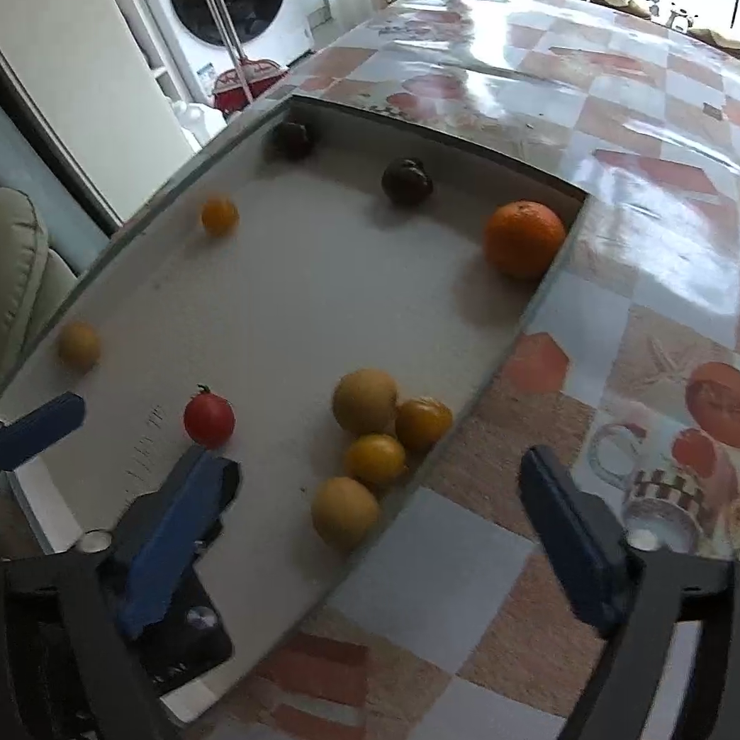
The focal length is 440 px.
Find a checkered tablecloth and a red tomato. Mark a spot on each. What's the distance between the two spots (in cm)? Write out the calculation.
Checkered tablecloth: pixel (696, 348), depth ≈ 17.2 cm
Red tomato: pixel (210, 415), depth ≈ 17.5 cm
Difference in the image plane ≈ 23.3 cm
Depth difference = 17.5 - 17.2 = 0.3 cm
Total distance = √(difference in the image plane² + depth difference²) = √(23.3² + 0.3²) = 23.3 cm
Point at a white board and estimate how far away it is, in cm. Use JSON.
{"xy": [264, 306], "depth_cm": 22.1}
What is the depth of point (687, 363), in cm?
17.0
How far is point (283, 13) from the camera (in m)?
1.274
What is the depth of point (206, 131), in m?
1.049
